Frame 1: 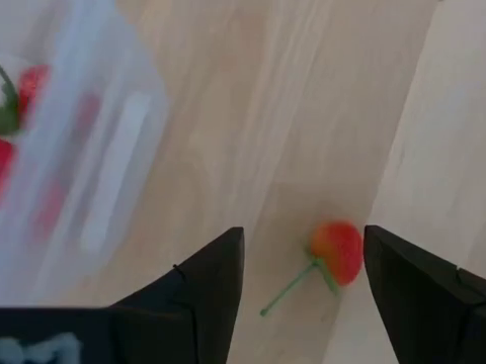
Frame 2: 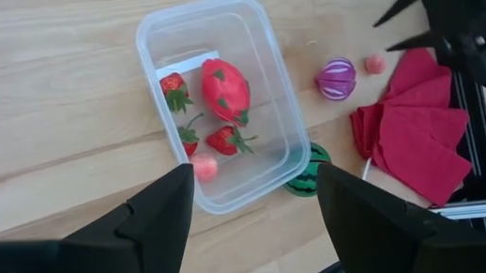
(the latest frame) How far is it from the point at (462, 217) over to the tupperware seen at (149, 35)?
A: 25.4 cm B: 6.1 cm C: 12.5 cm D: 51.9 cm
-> D
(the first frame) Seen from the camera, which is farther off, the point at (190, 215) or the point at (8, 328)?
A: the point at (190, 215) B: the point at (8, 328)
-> A
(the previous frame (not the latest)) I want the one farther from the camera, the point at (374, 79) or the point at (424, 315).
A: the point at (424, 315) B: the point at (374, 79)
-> B
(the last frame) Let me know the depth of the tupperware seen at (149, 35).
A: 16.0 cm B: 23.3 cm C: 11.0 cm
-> B
